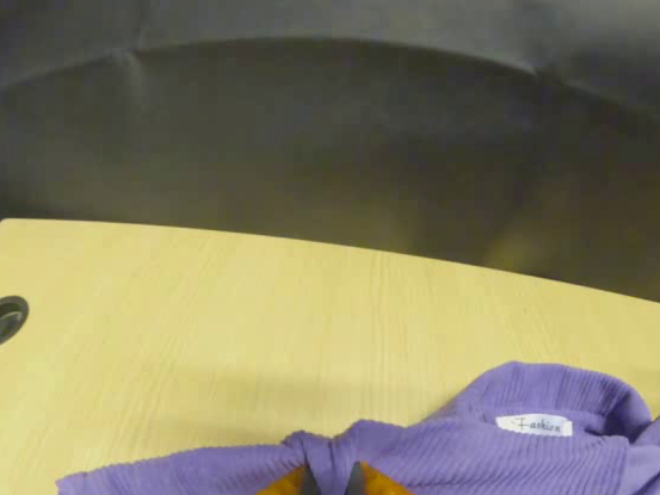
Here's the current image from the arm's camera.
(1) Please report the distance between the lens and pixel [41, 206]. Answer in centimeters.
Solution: 38.9
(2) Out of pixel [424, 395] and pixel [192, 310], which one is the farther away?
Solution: pixel [192, 310]
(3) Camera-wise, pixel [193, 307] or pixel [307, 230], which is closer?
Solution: pixel [193, 307]
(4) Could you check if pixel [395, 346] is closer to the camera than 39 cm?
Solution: yes
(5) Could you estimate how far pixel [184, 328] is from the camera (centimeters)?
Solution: 24.2
